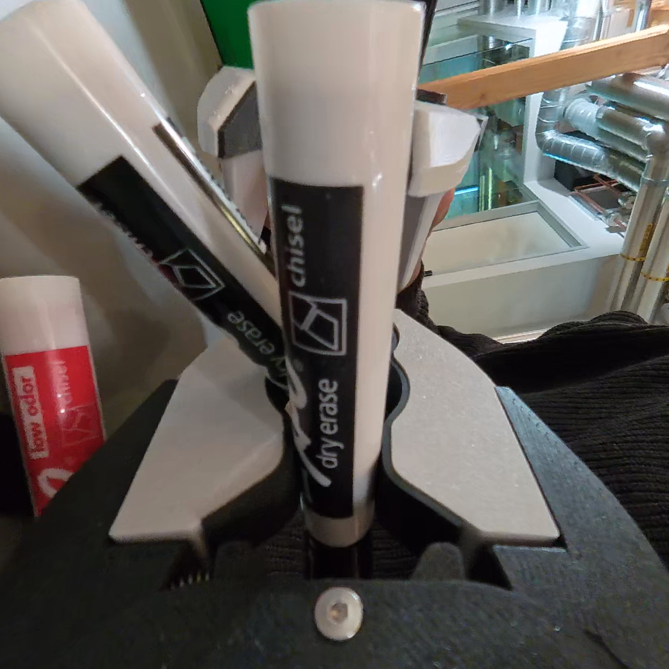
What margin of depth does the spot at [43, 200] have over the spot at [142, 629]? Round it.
0.08 m
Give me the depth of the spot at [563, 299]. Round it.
3.17 m
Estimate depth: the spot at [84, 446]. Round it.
0.10 m
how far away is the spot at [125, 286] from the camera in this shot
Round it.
0.16 m
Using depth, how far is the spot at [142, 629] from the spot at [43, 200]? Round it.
0.13 m
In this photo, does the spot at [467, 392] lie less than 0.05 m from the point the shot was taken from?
No
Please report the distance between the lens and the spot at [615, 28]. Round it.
3.26 m
